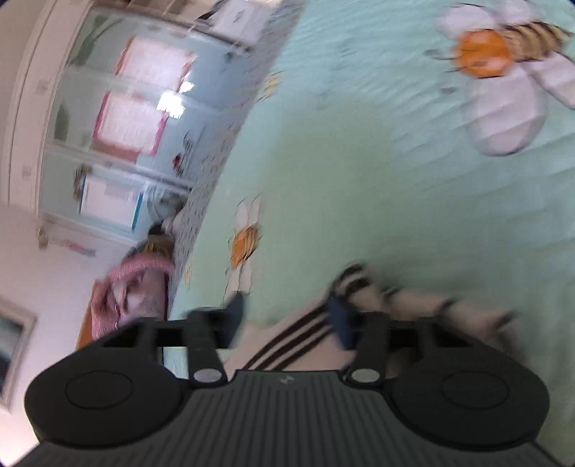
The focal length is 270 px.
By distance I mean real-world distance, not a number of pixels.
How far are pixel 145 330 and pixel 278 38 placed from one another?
33.00 inches

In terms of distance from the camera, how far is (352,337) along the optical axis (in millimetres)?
89

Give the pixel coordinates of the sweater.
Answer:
[306, 341]

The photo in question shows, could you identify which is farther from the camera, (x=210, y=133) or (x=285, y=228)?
(x=210, y=133)

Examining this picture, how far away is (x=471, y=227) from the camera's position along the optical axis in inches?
3.97

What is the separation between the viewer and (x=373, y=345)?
0.228 ft

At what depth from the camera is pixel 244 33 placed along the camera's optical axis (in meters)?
1.703

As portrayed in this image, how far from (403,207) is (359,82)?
147mm

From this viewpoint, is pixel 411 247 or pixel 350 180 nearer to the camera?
pixel 411 247

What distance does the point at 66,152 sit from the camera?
1.701 meters

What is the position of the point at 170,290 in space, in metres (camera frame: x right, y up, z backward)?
(-0.574, -0.266, -1.202)

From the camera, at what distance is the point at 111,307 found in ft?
3.285

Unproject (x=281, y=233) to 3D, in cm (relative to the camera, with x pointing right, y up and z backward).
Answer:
(-0.7, 0.2, -27.5)

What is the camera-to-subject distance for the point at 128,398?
0.145 feet

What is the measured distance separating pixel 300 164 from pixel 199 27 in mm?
2191

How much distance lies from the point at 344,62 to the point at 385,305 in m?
0.264

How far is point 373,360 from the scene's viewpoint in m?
0.063

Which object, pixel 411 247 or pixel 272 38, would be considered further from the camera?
pixel 272 38
